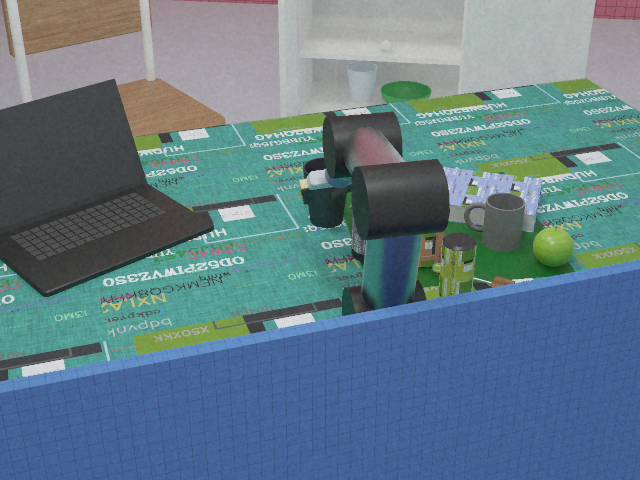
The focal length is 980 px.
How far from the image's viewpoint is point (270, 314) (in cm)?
157.1

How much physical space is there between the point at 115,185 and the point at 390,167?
0.893 metres

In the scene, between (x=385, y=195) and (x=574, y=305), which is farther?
(x=574, y=305)

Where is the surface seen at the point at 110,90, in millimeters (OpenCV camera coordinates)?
(-408, -291, 1904)

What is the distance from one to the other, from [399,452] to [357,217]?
31.1cm

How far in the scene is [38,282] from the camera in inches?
64.24

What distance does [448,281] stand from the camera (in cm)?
152.4

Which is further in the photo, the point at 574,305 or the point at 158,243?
the point at 158,243

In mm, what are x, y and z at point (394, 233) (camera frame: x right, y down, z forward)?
(89, -8, 1165)

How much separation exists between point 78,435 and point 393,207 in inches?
17.28

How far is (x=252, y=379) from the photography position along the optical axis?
44.14 inches

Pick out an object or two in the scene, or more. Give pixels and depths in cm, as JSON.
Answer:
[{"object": "laptop", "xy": [80, 192], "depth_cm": 186.6}, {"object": "mug", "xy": [500, 221], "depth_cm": 171.3}]

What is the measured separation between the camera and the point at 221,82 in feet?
13.632

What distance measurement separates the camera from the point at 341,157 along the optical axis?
4.522 feet

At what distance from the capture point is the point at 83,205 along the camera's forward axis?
1.869 meters

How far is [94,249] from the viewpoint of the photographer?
5.661ft

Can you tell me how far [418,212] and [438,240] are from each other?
0.529m

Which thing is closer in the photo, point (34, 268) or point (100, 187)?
point (34, 268)
